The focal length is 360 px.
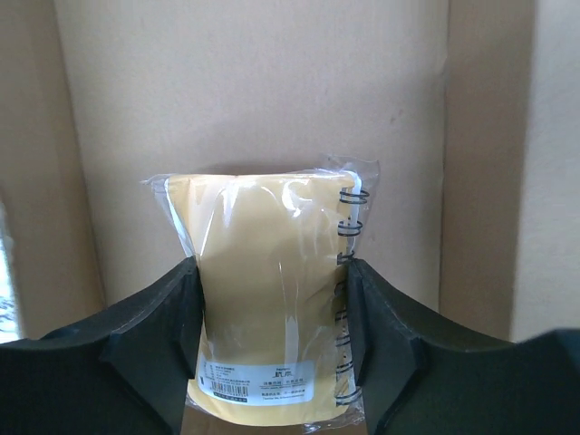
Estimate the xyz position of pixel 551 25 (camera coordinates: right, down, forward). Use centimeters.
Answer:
(7.7, -5.8, 10.4)

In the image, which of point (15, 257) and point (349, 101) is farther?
point (349, 101)

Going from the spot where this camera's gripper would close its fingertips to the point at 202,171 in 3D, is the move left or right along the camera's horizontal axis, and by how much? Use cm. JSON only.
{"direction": "left", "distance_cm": 3.9}

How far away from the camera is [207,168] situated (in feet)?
0.588

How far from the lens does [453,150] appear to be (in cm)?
16.3

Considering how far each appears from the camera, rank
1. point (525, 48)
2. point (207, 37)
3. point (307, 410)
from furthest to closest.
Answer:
point (207, 37) → point (307, 410) → point (525, 48)

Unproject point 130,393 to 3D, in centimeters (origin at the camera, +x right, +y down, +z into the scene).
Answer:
(-2.8, 2.9, 6.0)

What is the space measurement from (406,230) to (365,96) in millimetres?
70

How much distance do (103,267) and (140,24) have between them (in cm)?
12.4

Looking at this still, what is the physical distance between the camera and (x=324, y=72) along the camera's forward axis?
6.58 inches

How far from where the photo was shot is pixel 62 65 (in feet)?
0.554

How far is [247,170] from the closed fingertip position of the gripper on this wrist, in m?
0.056

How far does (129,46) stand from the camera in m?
0.168

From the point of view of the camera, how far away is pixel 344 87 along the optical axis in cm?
16.8

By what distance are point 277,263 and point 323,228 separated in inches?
0.81

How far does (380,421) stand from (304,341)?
0.061 m

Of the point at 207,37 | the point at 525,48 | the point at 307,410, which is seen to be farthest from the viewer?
the point at 207,37

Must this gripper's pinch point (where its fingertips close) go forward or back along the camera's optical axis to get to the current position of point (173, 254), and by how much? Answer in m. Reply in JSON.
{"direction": "forward", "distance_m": 0.041}

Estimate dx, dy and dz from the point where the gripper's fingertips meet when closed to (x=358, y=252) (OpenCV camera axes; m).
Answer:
(0.041, -0.003, 0.037)

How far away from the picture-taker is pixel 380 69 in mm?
166

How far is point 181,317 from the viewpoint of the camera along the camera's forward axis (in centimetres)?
8.7

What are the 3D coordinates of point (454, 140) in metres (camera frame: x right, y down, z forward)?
(0.074, -0.037, 0.161)

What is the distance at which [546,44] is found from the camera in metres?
0.106

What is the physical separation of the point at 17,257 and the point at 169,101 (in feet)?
0.307

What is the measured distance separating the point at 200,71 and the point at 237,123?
0.030 metres

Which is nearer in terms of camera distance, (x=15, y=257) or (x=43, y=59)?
(x=15, y=257)
